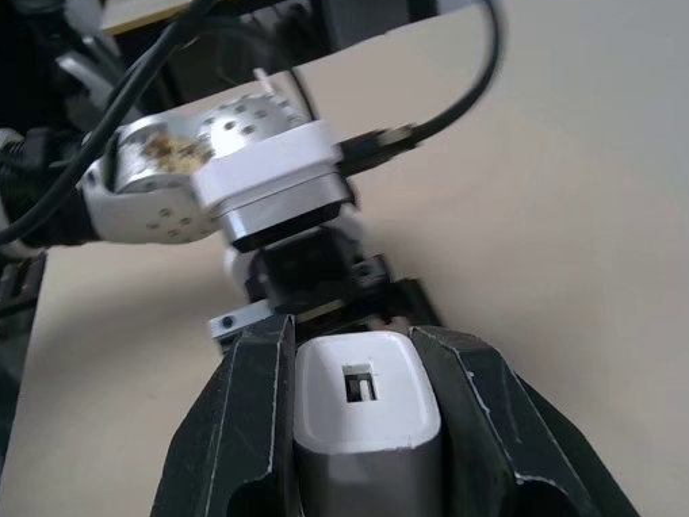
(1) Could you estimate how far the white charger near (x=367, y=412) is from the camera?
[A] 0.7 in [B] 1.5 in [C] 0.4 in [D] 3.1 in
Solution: [D] 3.1 in
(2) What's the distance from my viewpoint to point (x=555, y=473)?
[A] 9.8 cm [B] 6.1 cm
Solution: [B] 6.1 cm
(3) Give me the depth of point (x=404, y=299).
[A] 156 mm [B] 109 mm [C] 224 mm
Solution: [C] 224 mm
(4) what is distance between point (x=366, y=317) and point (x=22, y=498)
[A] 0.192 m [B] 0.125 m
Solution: [A] 0.192 m
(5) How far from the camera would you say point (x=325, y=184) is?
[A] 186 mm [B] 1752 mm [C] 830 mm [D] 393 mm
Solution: [A] 186 mm
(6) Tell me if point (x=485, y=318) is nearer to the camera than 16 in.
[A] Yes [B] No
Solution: [A] Yes
